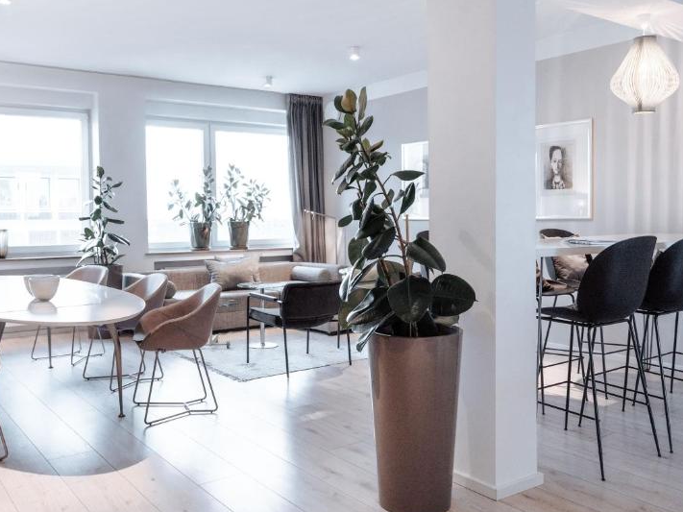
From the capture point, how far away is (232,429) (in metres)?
3.58

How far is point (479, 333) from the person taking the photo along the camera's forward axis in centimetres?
271

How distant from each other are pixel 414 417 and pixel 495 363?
17.1 inches

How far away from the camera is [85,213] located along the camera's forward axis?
6.86 meters

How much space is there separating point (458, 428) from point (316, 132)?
5.91 meters

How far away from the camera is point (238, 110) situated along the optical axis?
783 cm

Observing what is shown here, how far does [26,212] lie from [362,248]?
17.1 feet

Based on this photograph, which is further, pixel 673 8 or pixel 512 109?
pixel 673 8

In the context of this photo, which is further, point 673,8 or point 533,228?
point 673,8

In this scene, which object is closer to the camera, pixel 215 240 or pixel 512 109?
pixel 512 109

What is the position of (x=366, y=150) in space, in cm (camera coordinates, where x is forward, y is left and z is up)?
(254, -10, 41)

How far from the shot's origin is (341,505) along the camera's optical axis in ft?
8.65

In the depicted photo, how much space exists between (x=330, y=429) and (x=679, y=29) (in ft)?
10.7

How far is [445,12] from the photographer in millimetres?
2790

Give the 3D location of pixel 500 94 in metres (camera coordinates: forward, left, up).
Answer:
(2.61, -0.63, 0.65)

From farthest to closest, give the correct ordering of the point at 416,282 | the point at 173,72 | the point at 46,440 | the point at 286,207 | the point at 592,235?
1. the point at 286,207
2. the point at 173,72
3. the point at 592,235
4. the point at 46,440
5. the point at 416,282

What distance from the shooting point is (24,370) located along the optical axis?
496 centimetres

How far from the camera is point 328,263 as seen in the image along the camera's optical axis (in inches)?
317

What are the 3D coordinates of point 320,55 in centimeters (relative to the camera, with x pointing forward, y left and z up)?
(613, 20, 191)

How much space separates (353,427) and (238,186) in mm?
4750

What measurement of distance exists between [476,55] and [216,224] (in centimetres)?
551

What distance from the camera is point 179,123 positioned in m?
7.41

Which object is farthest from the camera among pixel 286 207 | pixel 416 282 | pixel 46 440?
pixel 286 207
